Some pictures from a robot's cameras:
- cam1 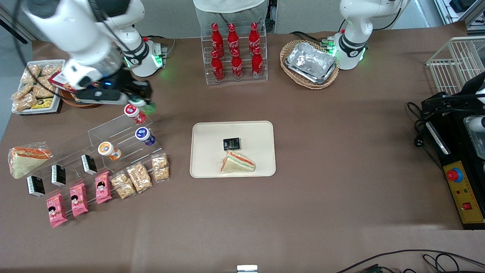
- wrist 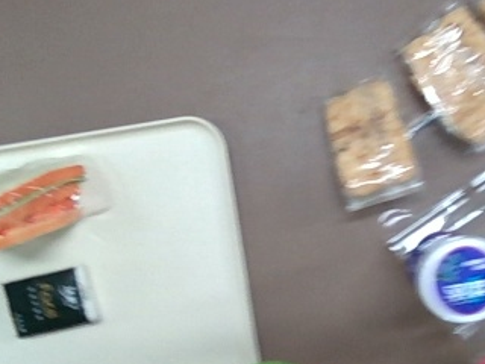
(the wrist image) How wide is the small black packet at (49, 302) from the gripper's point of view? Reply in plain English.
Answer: 5.3 cm
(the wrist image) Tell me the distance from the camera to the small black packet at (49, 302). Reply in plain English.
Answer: Depth: 53.4 cm.
